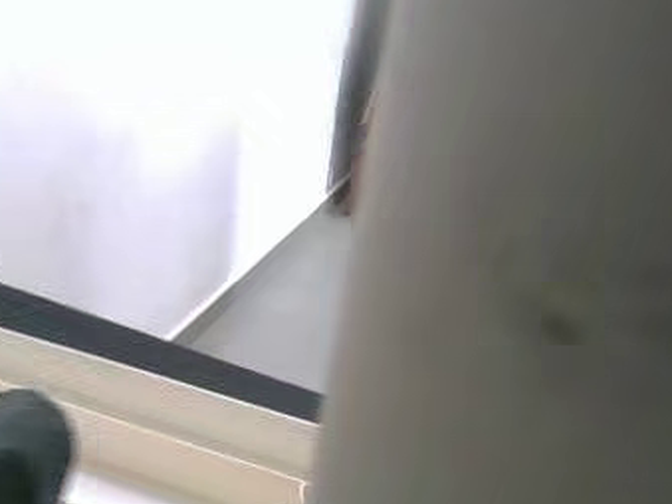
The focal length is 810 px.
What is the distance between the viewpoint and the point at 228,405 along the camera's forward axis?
504 mm

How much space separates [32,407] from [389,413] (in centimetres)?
4.8

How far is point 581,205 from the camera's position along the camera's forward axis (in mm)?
76

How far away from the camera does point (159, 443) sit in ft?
1.563

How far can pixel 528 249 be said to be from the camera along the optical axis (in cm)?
7.7

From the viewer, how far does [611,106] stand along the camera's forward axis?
0.075 metres

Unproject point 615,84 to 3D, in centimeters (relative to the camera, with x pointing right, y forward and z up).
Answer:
(2.4, 7.5, 1.4)

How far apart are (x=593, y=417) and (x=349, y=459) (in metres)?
0.021

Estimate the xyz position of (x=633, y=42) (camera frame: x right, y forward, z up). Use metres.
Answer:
(0.025, 0.074, 0.018)

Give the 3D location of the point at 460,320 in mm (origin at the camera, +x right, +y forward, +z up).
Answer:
(9, 63, -5)

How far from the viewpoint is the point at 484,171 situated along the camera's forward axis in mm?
80

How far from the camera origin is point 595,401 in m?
0.058

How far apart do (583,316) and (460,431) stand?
0.012 metres

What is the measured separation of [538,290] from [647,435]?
1.2cm

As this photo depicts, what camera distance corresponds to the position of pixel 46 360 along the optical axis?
0.529m

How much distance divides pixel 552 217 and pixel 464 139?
0.037ft

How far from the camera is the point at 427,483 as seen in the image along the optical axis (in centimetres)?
6.4
